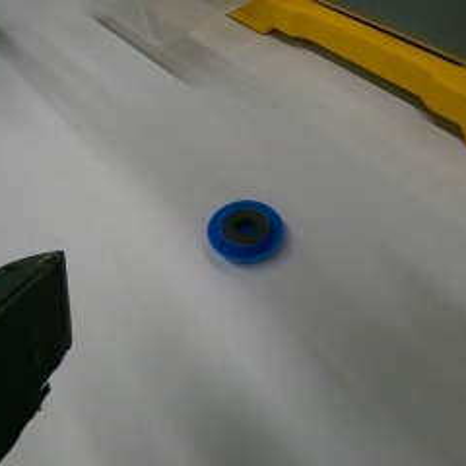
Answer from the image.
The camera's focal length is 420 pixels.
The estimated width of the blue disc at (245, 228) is 3 cm.
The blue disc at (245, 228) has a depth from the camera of 17 cm.
